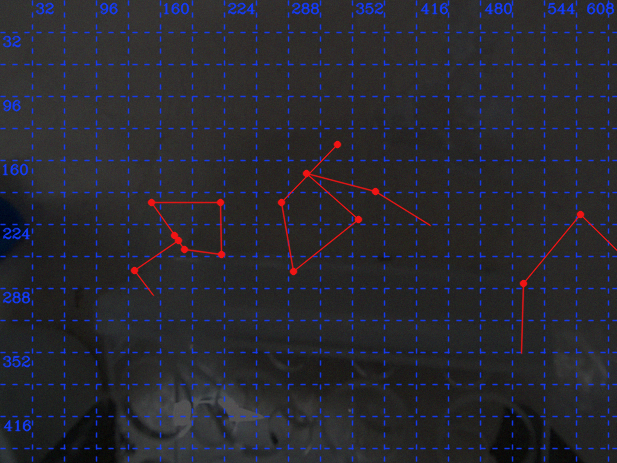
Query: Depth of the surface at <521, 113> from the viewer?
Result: 10.2 cm.
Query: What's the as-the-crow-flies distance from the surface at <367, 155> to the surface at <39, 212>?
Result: 8.5 cm.
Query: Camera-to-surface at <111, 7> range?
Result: 11.3 cm.
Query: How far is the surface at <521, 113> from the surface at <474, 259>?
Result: 3.1 cm.
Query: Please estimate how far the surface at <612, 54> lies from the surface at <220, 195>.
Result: 9.0 cm.
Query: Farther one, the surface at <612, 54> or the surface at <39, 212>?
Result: The surface at <39, 212>.
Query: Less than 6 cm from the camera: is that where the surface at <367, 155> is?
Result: No.
